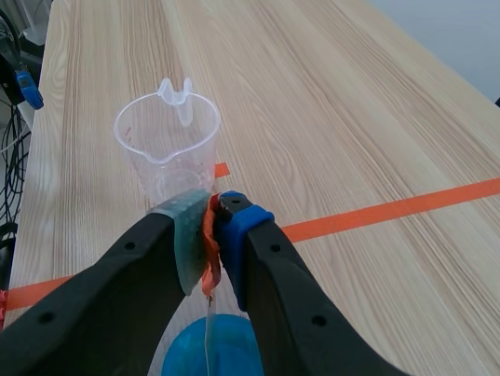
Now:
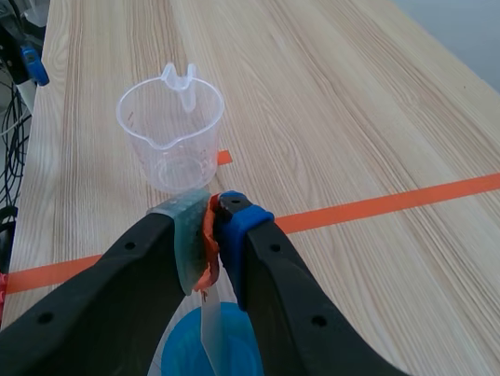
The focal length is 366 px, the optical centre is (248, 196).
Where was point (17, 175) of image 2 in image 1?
[17, 192]
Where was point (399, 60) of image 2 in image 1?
[392, 70]
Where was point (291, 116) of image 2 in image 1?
[287, 127]
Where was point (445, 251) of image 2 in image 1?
[442, 258]
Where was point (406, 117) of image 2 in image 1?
[400, 126]
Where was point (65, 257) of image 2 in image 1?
[65, 271]
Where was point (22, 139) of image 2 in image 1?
[22, 155]
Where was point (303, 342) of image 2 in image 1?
on the gripper
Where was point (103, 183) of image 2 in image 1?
[102, 198]
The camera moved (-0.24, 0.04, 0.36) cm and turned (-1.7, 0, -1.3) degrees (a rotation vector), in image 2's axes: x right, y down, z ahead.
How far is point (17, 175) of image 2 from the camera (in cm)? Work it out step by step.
Match in image 1: (17, 192)
Lens distortion: small
Without the rotation = (17, 192) rotated by (1.7, 0, 1.3) degrees = (17, 176)
Parallax in y = 176 - 175 = 1 px, too small to triangulate
Depth by eye ~ 131.8 cm
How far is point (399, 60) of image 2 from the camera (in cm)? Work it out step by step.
Match in image 1: (392, 70)
Lens distortion: small
Without the rotation = (392, 70) rotated by (1.7, 0, 1.3) degrees = (397, 61)
Parallax in x = 397 - 399 = -2 px, too small to triangulate
Depth by eye ~ 53.4 cm
